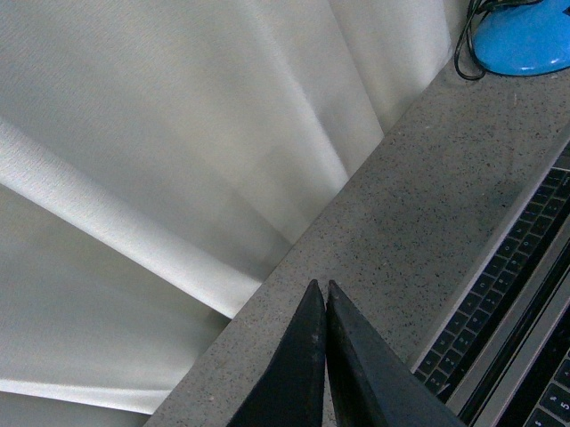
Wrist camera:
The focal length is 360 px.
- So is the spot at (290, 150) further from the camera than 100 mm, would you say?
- Yes.
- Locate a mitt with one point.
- Not in the image.
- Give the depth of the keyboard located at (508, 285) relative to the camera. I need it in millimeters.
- 275 mm.
